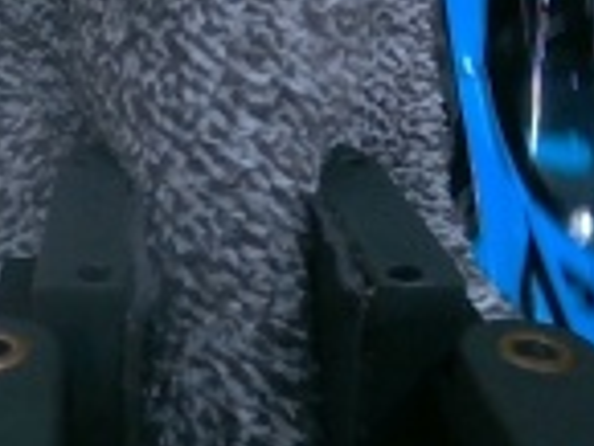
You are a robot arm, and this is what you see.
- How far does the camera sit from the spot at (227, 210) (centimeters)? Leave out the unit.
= 7.7
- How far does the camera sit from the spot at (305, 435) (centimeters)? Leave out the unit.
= 7.9
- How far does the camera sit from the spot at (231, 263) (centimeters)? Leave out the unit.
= 7.7
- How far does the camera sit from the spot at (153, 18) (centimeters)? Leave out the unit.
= 7.7
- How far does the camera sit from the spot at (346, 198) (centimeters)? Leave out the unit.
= 8.1
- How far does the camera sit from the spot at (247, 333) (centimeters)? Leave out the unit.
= 7.8
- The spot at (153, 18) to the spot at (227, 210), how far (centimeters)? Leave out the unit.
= 1.8
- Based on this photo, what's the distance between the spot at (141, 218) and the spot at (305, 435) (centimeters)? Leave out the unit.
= 2.3
